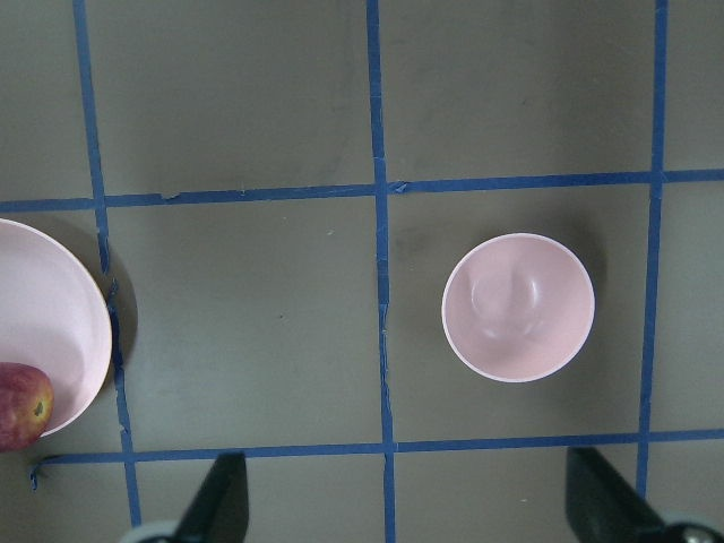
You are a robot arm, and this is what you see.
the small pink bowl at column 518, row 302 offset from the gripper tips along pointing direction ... 0.30 m.
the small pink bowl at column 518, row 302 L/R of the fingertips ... Right.
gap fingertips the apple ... 0.39 m.
